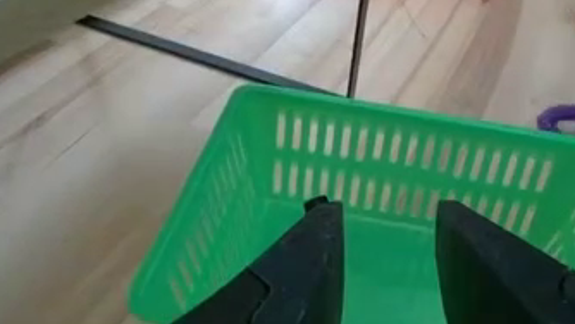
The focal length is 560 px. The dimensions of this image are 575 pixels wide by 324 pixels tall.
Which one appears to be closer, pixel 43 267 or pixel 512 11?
pixel 43 267

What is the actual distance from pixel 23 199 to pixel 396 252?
0.173 m

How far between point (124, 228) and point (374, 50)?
0.672 feet

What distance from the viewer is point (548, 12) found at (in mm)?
429

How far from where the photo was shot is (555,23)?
414 mm

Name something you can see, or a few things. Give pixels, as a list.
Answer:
- green mesh basket (401, 211)

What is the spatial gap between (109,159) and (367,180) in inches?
5.24

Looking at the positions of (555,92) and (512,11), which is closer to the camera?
(555,92)

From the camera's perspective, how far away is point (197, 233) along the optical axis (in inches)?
7.93

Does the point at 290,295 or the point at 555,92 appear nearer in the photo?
the point at 290,295

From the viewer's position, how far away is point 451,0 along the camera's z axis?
1.438ft

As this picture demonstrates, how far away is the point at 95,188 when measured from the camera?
0.277 metres

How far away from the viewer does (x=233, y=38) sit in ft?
1.259

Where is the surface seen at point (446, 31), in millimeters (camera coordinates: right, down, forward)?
(118, -96, 399)

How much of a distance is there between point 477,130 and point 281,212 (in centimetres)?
9.7

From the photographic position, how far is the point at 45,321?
0.224m

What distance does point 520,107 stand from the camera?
331 mm

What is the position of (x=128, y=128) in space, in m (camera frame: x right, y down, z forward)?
(-0.085, -0.019, 0.311)
